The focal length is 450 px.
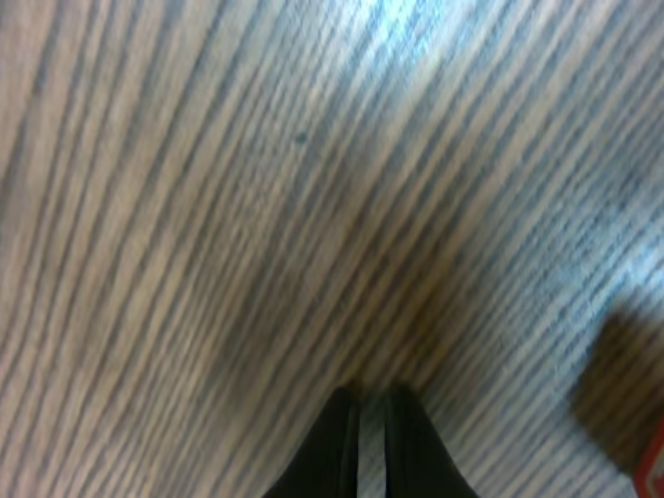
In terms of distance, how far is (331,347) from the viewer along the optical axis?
0.314 ft

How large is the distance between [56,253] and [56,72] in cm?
3.9

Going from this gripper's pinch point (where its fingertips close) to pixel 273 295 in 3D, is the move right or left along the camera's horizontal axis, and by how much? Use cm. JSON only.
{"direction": "left", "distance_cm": 1.9}

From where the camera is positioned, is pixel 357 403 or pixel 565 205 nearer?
pixel 565 205

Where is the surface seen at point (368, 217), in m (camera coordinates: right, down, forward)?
(0.007, -0.006, 0.086)

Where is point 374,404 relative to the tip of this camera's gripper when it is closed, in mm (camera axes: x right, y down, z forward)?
(3, 0, 2)

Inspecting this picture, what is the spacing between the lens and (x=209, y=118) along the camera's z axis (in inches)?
3.48

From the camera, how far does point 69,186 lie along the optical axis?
0.329 feet

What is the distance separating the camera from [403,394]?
0.281 ft

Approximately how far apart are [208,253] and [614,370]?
8.4 centimetres

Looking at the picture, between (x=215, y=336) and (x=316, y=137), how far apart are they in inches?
1.96

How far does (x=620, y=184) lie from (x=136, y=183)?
3.65 inches

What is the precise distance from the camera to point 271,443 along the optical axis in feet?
0.349

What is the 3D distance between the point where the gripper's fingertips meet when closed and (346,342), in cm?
1.5

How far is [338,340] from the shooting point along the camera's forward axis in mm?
95

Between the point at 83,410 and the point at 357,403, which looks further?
the point at 83,410

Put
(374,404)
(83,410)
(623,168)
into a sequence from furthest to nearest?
(83,410) → (374,404) → (623,168)

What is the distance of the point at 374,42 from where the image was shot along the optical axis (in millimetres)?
77

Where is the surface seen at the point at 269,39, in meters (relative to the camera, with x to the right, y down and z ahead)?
(-0.011, -0.038, 0.081)

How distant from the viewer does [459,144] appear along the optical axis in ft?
0.256

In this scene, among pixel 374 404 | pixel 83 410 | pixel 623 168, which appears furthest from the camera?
pixel 83 410

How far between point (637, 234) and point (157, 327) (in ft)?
0.328

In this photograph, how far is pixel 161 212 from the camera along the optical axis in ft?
0.317

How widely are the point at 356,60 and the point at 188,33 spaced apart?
1.25 inches

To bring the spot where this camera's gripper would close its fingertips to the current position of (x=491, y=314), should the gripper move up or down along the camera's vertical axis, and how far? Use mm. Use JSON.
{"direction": "up", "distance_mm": 21}

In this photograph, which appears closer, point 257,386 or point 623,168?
point 623,168

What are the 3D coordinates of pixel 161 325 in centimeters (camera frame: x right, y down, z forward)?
(-3.9, 1.7, 10.5)
